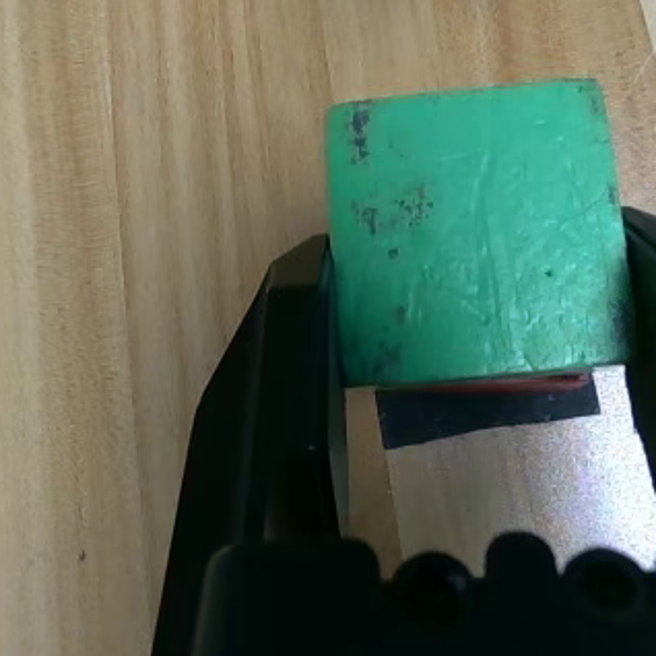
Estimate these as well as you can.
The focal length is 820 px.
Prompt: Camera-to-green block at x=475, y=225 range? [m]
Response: 0.110

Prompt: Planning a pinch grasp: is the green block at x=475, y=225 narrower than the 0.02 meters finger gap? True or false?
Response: False.

